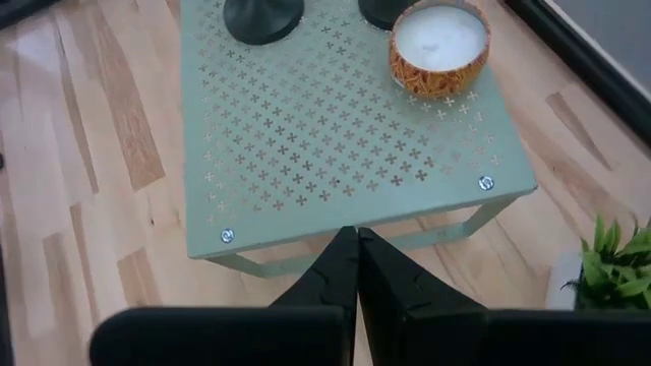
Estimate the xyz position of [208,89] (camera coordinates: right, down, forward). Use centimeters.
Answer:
(-9.3, -7.5, 25.9)

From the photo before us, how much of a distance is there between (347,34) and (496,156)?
5.67 inches

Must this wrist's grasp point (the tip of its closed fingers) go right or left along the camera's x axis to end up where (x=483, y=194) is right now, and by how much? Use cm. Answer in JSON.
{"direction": "right", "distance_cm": 8.6}

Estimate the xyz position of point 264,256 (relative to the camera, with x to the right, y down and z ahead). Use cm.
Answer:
(-6.8, 8.0, 36.7)

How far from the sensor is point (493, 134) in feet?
0.698

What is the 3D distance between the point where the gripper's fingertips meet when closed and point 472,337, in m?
0.072

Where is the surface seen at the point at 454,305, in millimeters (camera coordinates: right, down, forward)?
(23, 22, 59)

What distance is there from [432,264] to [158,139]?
0.378 meters

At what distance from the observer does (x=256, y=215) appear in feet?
0.726

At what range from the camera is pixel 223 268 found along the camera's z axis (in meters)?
0.370

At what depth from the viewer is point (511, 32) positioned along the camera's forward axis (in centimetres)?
40.8

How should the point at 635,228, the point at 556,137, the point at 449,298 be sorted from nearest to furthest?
the point at 449,298, the point at 635,228, the point at 556,137

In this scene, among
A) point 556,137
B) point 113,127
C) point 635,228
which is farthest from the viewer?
point 113,127

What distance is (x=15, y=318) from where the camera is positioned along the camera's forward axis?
0.390 metres

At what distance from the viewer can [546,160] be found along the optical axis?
1.162 ft

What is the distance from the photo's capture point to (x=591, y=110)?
0.364 m

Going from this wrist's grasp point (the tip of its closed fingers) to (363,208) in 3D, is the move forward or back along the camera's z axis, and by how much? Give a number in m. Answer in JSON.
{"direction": "forward", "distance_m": 0.102}

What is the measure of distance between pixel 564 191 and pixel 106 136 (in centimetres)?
57.1

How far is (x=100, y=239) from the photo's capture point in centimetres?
40.6

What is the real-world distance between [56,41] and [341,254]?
67.5cm

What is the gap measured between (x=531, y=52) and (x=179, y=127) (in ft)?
1.496

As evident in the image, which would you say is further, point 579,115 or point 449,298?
point 579,115

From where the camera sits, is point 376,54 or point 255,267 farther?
point 255,267

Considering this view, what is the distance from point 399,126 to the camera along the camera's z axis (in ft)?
0.740

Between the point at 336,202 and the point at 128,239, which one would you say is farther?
the point at 128,239

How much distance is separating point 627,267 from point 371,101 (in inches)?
8.20

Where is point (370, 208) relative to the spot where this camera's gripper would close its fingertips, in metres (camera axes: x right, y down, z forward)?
(0.018, -0.003, 0.102)
